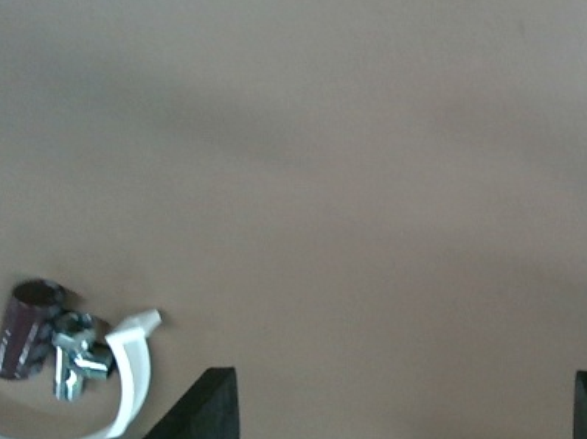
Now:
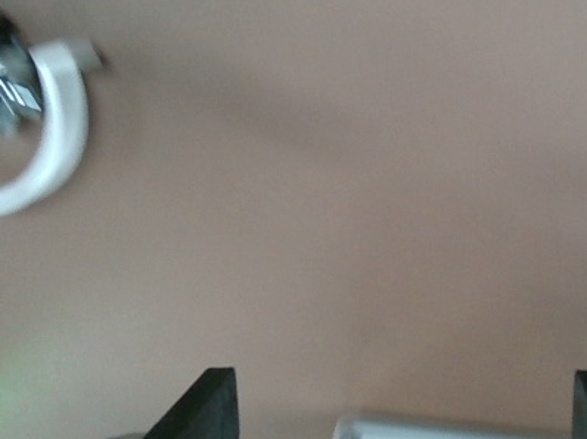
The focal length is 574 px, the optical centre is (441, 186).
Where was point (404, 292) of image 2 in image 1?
out of view
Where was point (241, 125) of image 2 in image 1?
[303, 362]
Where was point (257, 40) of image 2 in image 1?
[314, 289]
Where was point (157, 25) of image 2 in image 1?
[217, 285]
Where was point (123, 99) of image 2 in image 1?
[187, 350]
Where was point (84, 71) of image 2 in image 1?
[149, 331]
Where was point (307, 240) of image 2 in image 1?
out of view
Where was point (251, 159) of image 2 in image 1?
[314, 389]
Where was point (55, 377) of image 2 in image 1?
out of view
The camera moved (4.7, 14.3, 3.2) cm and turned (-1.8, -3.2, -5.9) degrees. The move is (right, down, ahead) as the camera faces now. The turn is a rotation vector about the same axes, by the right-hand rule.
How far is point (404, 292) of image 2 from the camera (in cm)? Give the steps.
Match in image 1: out of view, so can't triangulate
Depth by eye ~ 41.9 cm
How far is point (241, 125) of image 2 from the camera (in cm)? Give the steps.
Match in image 1: (303, 362)
Lens distortion: small
Corrected for the turn = (303, 362) rotated by (1.8, 3.2, 5.9) degrees = (321, 327)
Parallax in y = 327 - 125 = 202 px
Pixels from centre = 327 - 186 = 141 px
Depth = (focal length * move down - pixels from centre * move ahead) / parallax = (574 * 14.3 - 141 * 3.2) / 202 = (8208.2 - 451.2) / 202 = 7757 / 202 = 38.4 cm
